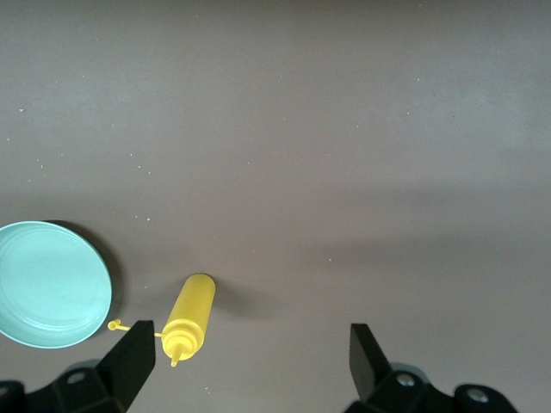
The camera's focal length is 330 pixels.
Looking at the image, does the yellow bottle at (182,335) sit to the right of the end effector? no
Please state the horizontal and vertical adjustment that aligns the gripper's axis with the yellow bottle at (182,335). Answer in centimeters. 9 left / 10 down
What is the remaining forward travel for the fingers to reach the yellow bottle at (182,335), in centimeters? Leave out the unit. 19
